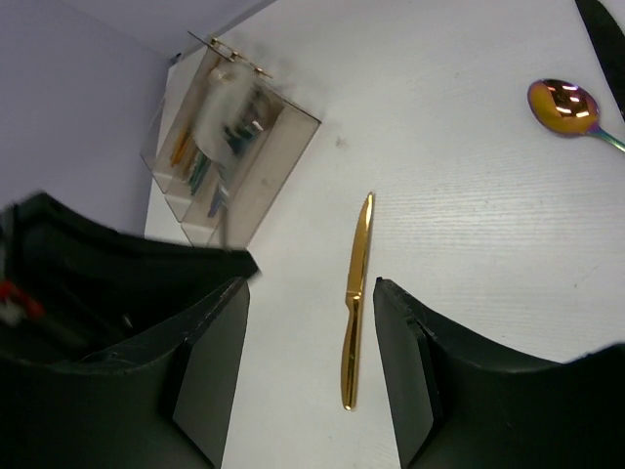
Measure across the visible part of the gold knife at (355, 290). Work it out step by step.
Actual span ≈ 21.0 cm
Edge pixels: (345, 407), (364, 199)
Apparent span = √((364 − 345)² + (407 − 199)²) = 209 px
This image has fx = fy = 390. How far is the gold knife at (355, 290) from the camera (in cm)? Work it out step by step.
Depth = focal length × actual span ÷ apparent span = 390 × 21.0 ÷ 209 = 39.2 cm
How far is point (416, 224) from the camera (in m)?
0.361
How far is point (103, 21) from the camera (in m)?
0.729
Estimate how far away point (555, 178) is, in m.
0.289
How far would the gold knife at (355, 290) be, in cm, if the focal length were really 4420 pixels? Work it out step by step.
Depth = focal length × actual span ÷ apparent span = 4420 × 21.0 ÷ 209 = 444.1 cm
